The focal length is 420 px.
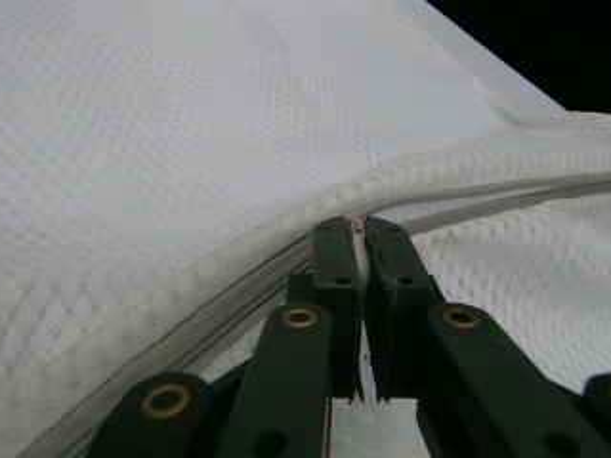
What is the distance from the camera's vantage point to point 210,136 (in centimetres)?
21.1

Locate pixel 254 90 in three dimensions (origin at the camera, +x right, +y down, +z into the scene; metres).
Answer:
(-0.030, -0.084, 0.251)

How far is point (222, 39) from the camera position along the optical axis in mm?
281

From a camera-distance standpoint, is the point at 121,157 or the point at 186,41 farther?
the point at 186,41

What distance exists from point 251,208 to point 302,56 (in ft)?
0.543

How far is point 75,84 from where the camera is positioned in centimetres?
20.3

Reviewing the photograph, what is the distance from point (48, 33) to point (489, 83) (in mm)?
358

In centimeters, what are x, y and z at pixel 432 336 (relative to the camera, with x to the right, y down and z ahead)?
(2.1, 1.8, 6.9)

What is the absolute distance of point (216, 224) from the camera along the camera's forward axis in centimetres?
17.5

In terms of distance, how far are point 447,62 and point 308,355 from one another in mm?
397

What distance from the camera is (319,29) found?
0.346 metres

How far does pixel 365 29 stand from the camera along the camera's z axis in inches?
14.95

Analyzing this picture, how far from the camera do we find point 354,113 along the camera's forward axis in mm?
272

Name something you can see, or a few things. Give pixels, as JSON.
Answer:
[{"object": "zipper", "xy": [520, 195]}]

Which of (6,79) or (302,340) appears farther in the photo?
(6,79)

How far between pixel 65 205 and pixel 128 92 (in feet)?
0.263

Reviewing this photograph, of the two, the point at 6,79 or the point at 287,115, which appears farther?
the point at 287,115

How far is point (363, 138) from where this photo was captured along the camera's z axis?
0.839 ft
